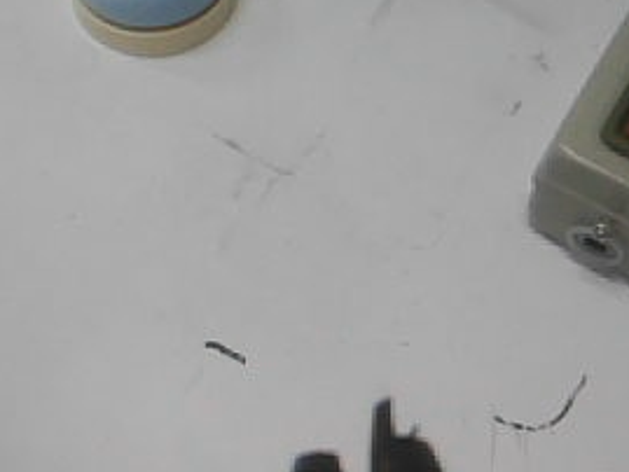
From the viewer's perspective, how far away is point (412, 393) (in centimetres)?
38.0

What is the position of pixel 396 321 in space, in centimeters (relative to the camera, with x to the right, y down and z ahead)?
(2.8, 2.9, 39.2)

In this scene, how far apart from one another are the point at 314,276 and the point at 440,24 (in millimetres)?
122

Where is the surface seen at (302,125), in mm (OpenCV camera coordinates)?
(-4, -41, 428)

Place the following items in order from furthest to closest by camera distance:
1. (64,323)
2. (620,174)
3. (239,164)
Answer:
(239,164), (64,323), (620,174)

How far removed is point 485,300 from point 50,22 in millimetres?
198

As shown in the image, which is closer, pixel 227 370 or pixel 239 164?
pixel 227 370

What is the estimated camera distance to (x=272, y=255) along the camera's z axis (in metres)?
0.40

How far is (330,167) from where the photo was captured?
1.377 ft

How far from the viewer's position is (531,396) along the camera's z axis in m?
0.38

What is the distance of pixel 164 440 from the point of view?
14.54 inches

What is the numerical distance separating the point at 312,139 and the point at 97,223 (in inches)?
3.31

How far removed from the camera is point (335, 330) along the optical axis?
1.279 ft

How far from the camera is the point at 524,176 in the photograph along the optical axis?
0.42 metres

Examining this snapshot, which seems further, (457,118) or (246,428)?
(457,118)

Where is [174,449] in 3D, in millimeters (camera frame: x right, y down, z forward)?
(-44, 68, 368)

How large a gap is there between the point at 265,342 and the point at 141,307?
4.4 centimetres

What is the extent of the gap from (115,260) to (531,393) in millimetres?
148

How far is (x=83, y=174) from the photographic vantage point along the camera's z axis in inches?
16.33

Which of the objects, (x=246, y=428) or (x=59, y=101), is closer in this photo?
(x=246, y=428)

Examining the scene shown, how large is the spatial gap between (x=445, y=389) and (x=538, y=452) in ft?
0.12

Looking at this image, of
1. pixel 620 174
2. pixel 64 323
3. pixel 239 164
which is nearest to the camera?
pixel 620 174

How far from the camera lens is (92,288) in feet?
1.29
